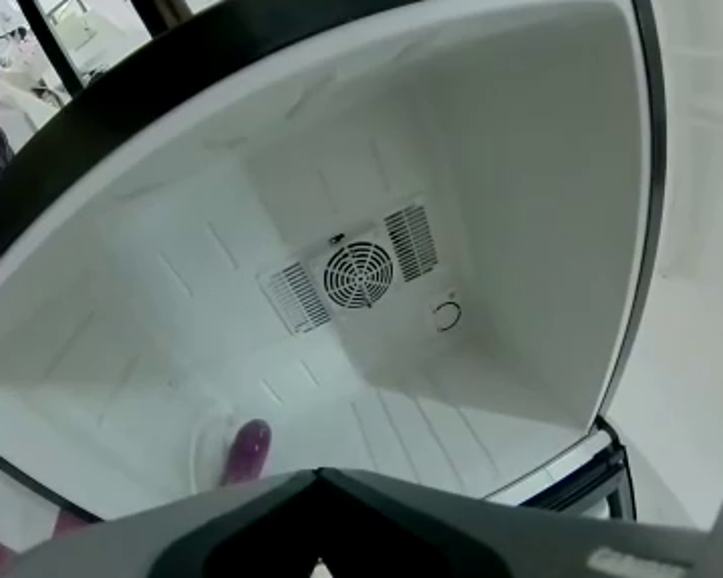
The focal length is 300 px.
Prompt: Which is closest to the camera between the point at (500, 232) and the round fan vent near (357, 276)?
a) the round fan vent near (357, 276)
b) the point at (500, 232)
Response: b

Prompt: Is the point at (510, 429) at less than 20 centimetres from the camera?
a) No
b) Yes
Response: a

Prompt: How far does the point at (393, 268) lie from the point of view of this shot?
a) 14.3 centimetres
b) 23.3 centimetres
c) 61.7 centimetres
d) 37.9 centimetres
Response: d

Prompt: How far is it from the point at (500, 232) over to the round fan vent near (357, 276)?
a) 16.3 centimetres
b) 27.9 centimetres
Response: a

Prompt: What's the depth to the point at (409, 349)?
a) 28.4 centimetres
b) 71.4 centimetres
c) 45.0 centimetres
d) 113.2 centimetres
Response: c

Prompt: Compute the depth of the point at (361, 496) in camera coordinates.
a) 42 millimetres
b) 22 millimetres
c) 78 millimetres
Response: c

